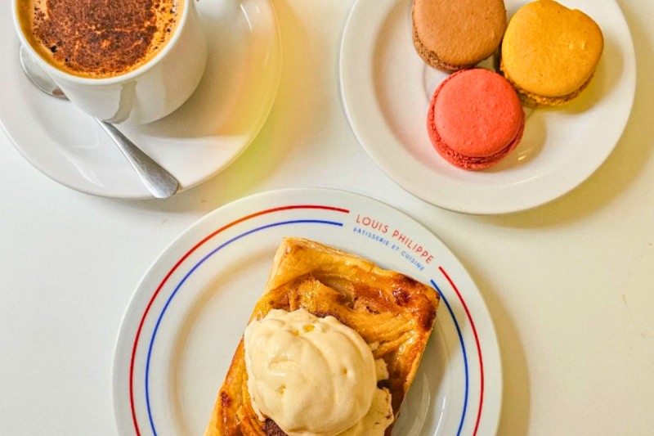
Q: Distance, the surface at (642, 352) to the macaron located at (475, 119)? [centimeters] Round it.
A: distance from the surface at (642, 352) to the macaron located at (475, 119) is roughly 16 centimeters
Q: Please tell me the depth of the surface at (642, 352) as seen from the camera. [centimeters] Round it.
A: Looking through the camera, the surface at (642, 352) is about 45 centimeters away.
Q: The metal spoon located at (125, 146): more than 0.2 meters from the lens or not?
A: Yes.
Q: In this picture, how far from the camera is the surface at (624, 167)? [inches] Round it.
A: The camera is separated from the surface at (624, 167) by 18 inches.
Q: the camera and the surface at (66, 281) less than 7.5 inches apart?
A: No.
